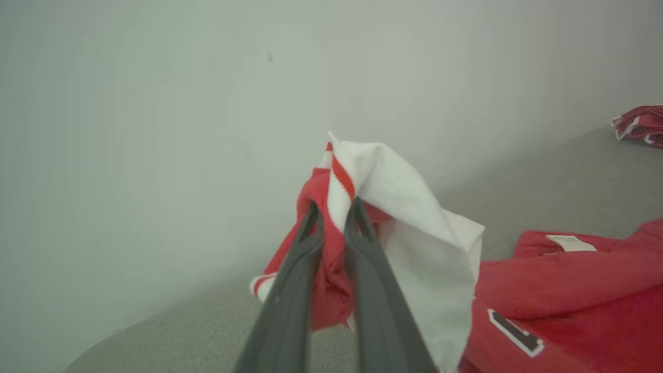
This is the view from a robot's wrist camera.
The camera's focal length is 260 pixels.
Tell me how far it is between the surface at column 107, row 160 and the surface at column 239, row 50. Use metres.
0.257
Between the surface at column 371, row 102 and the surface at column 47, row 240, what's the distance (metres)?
0.582
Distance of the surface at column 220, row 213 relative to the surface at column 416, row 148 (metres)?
0.391
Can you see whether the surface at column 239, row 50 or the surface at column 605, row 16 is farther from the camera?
surface at column 605, row 16
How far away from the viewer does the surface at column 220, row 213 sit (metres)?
0.453
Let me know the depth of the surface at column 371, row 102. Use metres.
0.459
